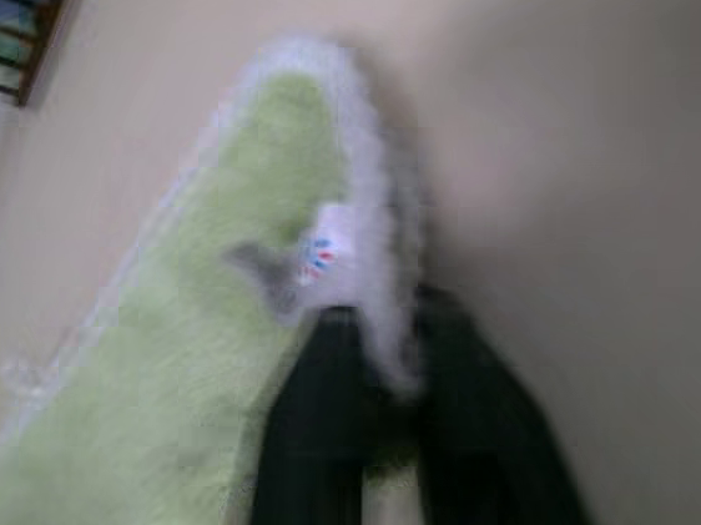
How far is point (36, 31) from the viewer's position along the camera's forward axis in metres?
0.380

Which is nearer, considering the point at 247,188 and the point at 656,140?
the point at 656,140

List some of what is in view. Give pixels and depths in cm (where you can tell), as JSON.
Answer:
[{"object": "small tag", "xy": [324, 255], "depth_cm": 10.4}, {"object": "cloth", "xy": [188, 392]}]

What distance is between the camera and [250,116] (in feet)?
0.418

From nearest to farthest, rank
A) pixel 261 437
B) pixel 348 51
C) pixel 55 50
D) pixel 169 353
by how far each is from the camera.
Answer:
pixel 261 437, pixel 348 51, pixel 169 353, pixel 55 50

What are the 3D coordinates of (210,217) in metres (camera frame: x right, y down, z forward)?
(-0.040, -0.013, 0.139)

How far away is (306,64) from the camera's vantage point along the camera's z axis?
0.116 m

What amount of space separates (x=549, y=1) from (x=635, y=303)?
5.2 cm

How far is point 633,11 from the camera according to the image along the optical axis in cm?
7.4

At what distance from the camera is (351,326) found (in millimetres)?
74

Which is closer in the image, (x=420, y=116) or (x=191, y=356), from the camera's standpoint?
(x=420, y=116)

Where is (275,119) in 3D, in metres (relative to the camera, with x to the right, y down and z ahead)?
(-0.019, -0.036, 0.122)

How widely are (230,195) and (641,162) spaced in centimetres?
9.7

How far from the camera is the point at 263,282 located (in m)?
0.118

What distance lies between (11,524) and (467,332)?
276 mm

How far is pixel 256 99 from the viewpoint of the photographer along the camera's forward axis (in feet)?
0.413

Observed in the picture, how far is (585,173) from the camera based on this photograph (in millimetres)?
77

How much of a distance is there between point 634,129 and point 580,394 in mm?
39
